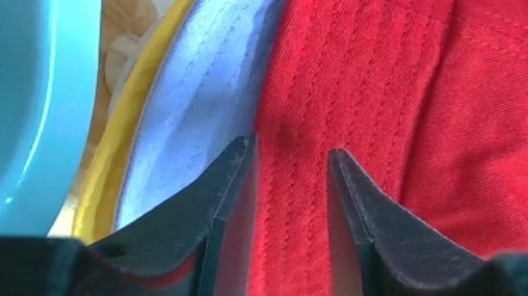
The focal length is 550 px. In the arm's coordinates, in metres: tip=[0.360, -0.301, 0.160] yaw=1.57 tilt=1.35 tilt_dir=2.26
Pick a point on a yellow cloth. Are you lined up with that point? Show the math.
Yellow cloth: at (96, 211)
Spot straight below the gripper: (192, 142)
Error right in the image ≈ -0.010 m
Error up in the image ≈ -0.021 m
Image right, in the arm's axes = (cos(yaw), sin(yaw)) = (cos(1.57), sin(1.57)) = (0.001, 1.000)
Image up, in the arm's axes = (-sin(yaw), cos(yaw)) = (-1.000, 0.001)
Move = error right × image right + error up × image up = -0.010 × (0.001, 1.000) + (-0.021) × (-1.000, 0.001) = (0.021, -0.010) m
Target = tip + move = (0.360, -0.301) + (0.021, -0.010) = (0.381, -0.311) m
Distance to move = √(0.021² + (-0.010)²) = 0.023 m
Lined up (within 0.02 m)? 0.023 ≥ 0.02, so no
